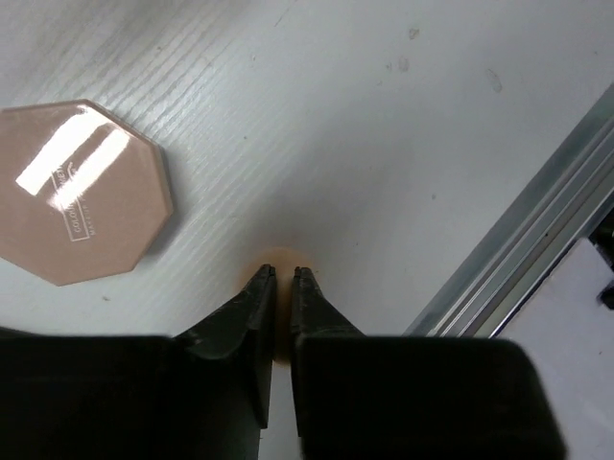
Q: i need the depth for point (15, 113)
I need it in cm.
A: Around 12.4 cm
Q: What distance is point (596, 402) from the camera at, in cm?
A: Around 25.4 cm
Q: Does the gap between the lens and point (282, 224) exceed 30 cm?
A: No
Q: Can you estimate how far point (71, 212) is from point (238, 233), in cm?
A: Around 6.9 cm
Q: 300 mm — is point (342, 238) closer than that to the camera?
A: Yes
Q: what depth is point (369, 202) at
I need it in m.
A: Around 0.191 m
